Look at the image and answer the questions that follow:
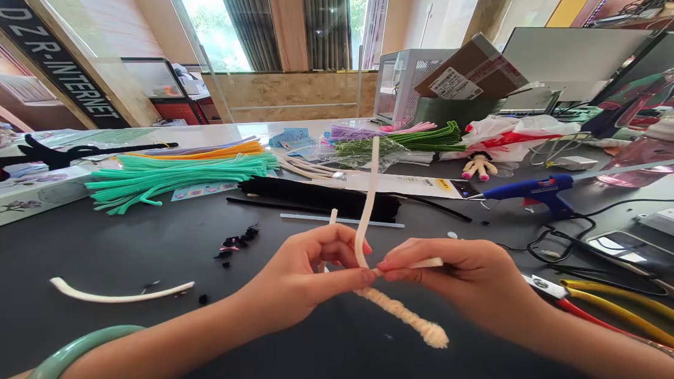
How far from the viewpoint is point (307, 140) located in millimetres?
708

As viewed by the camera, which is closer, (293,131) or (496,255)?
(496,255)

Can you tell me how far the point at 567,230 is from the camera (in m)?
0.291

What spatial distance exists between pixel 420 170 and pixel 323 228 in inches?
15.76

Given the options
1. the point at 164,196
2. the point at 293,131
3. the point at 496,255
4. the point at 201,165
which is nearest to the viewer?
the point at 496,255

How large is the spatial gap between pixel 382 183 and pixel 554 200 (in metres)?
0.266

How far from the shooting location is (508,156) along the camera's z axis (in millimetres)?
473

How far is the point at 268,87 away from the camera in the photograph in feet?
6.940

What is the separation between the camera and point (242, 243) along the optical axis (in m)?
0.273

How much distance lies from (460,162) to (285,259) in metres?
0.564

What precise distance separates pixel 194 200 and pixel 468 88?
2.585 ft

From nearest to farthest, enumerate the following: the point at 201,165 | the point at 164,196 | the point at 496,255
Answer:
the point at 496,255 → the point at 164,196 → the point at 201,165

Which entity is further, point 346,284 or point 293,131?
point 293,131

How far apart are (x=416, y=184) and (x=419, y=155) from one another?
0.464 feet

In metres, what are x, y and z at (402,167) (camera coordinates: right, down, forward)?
(0.167, -0.074, 0.488)

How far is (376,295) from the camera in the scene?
0.140 meters

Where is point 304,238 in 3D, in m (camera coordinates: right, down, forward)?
(-0.027, 0.053, 0.155)

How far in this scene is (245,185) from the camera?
40.7 cm

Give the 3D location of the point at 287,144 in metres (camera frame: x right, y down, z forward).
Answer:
(-0.171, -0.208, 0.665)

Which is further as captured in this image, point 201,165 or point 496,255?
point 201,165

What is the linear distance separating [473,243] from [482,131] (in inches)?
20.23

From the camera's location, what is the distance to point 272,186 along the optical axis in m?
0.397

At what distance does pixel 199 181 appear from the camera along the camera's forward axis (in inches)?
16.55
